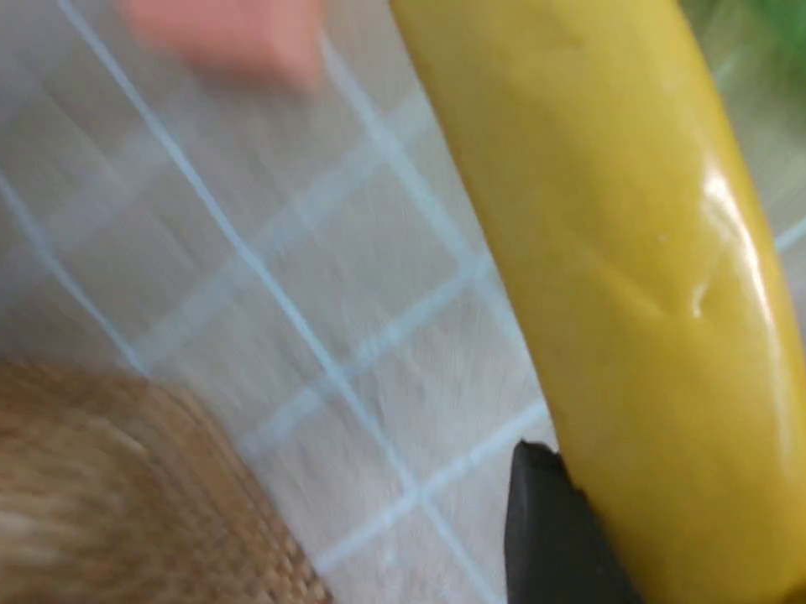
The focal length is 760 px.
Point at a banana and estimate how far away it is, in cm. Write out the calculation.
Location: (636, 251)
Endpoints: (523, 332), (773, 237)
Size in the image = √((773 - 523)² + (332 - 237)²) = 267 px
Real size ≈ 3.2 cm
Depth = focal length · real size / size in the image = 760 · 3.2 / 267 = 9.1 cm
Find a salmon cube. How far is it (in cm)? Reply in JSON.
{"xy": [226, 33], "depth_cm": 17.4}
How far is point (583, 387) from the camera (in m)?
0.094
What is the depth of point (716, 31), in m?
0.189
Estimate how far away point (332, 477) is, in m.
0.224
